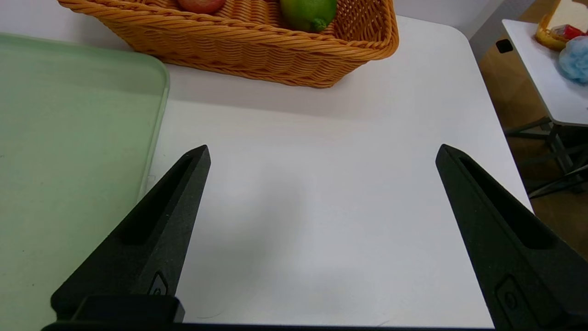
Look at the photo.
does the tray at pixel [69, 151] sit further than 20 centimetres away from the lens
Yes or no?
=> Yes.
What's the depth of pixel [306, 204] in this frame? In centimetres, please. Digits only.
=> 28.0
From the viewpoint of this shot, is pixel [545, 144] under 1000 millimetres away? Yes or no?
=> No.
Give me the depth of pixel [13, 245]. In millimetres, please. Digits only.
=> 215
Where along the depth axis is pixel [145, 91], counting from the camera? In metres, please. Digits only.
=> 0.300
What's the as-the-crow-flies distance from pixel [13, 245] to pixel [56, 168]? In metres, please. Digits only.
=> 0.065
